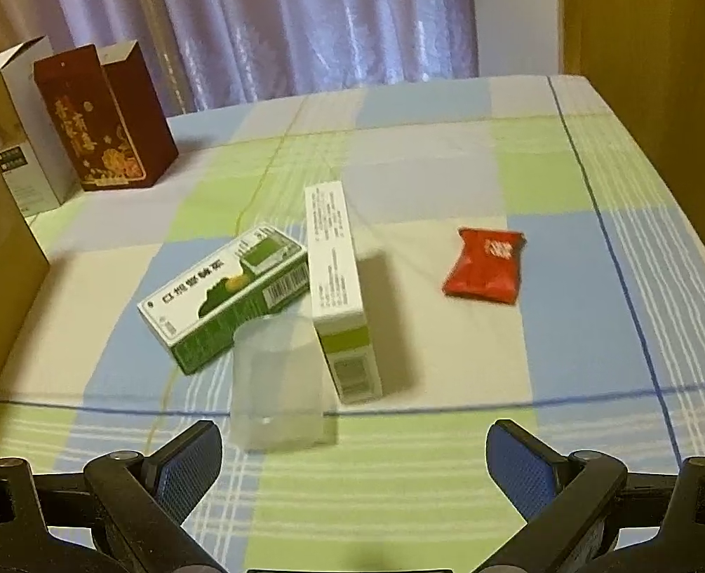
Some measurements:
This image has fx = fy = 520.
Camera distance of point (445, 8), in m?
1.267 m.
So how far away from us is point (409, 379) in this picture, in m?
0.294 m.
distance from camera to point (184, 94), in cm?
144.5 cm.
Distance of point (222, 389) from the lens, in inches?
12.2 in.
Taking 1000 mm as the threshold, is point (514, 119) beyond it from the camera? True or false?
False.
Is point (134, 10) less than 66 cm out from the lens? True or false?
False.
